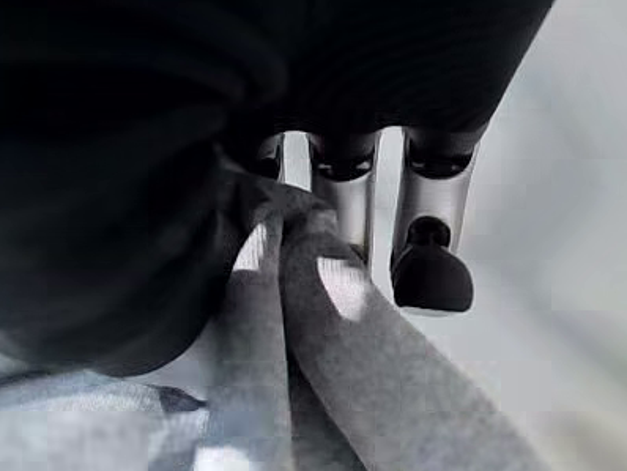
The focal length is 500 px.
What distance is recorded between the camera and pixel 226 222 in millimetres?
104

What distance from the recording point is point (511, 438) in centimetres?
8.3

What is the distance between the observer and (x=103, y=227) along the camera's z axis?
0.221 ft

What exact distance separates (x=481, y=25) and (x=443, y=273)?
0.168 feet

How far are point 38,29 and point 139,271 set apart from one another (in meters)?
0.036

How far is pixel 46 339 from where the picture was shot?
0.082m

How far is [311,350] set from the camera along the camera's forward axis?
90 millimetres

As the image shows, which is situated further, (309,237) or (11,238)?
(309,237)

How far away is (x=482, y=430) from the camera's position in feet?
0.270

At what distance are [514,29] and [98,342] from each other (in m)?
0.084

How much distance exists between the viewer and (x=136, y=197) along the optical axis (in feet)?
0.227

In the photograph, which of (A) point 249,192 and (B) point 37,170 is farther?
(A) point 249,192

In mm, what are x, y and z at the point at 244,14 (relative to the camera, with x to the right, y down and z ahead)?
(-9, -27, 68)

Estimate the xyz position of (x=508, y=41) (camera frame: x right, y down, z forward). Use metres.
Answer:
(0.031, -0.030, 0.083)

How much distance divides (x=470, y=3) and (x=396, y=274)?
0.060 meters

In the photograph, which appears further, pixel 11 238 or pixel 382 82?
pixel 382 82

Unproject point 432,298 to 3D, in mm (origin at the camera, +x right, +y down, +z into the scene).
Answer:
(26, 14, 109)

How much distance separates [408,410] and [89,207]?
6.0 cm

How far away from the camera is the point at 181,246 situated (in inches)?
3.16

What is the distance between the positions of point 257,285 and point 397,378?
3.1cm

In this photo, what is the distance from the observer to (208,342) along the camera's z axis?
0.298 ft
